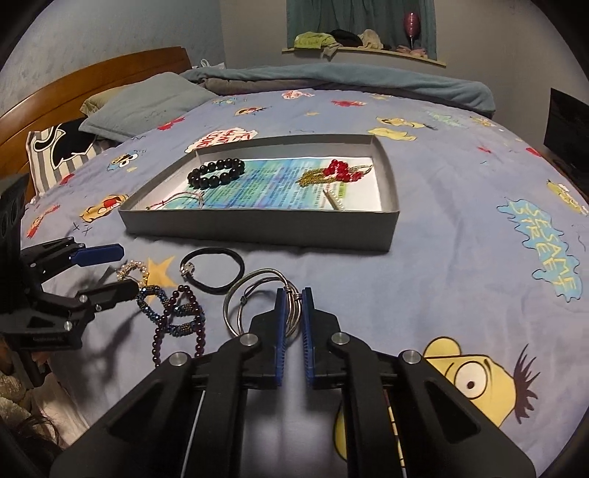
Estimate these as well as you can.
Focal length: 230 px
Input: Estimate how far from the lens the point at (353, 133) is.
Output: 15.6 inches
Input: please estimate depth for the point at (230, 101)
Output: 33.6 inches
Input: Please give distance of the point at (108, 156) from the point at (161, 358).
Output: 30.6 inches
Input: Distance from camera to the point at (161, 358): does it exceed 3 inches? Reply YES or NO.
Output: YES
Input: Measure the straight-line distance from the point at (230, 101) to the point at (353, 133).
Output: 28.9 inches
